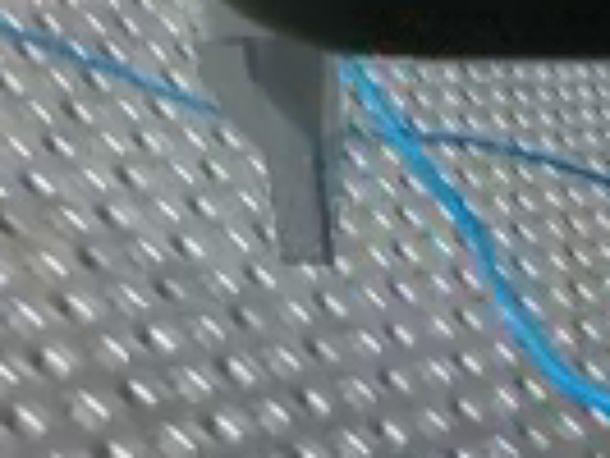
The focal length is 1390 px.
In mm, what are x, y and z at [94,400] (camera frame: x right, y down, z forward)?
(-45, 37, 311)

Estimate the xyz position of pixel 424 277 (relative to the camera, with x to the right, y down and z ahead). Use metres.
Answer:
(0.034, 0.014, 0.402)

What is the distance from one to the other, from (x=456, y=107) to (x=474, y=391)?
0.516 feet

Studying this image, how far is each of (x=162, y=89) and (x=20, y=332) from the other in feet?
0.413

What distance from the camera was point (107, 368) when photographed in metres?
0.320

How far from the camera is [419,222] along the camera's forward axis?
1.398ft

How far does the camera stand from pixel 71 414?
30.9cm

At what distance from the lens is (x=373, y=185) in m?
0.432

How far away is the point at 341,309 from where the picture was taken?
0.374 m

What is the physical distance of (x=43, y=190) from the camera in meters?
0.365

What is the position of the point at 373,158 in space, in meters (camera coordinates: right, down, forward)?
(0.022, -0.023, 0.446)

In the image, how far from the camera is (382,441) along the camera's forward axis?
1.109 ft

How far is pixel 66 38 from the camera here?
0.426 metres

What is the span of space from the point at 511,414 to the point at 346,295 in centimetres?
5.5

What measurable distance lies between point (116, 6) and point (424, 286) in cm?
14.1

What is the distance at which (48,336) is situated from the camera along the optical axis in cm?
32.1
